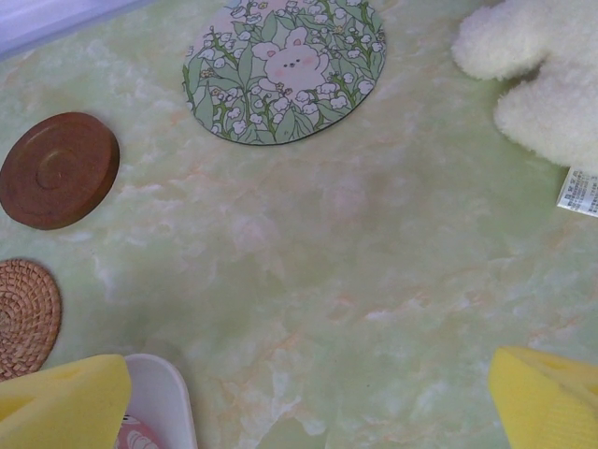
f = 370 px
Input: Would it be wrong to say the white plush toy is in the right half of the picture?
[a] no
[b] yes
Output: [a]
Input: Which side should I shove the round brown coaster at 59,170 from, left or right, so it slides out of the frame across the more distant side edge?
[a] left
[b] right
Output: [a]
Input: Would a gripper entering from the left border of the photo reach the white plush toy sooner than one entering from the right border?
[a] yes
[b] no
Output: [b]
